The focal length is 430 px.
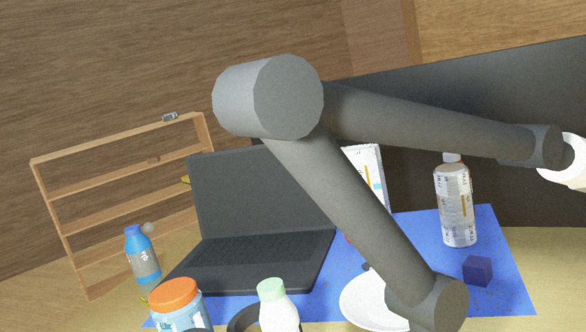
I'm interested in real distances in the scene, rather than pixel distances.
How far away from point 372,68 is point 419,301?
95.42 inches

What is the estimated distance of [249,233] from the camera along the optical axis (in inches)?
36.31

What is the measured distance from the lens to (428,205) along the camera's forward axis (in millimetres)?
1114

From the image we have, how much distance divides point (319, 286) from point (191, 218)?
177.9 centimetres

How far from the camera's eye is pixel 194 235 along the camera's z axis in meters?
1.030

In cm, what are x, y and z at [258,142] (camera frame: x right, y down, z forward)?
(-10.6, -7.2, 130.0)

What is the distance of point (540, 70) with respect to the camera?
89.3cm

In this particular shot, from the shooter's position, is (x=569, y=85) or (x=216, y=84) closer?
(x=216, y=84)

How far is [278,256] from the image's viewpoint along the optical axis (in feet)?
2.617

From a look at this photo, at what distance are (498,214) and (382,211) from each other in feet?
2.734

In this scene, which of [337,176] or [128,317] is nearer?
[337,176]

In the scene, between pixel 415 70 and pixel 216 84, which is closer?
pixel 216 84

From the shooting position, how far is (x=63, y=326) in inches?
30.07

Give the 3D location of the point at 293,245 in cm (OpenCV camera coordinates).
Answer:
(0.1, 15.2, 82.7)

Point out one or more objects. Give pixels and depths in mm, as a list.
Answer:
- jar (178, 306): 549 mm
- can (455, 205): 677 mm
- bottle (141, 255): 833 mm

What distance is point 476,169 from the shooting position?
3.362ft

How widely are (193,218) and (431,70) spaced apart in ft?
5.539

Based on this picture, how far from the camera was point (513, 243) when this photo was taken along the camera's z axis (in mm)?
683
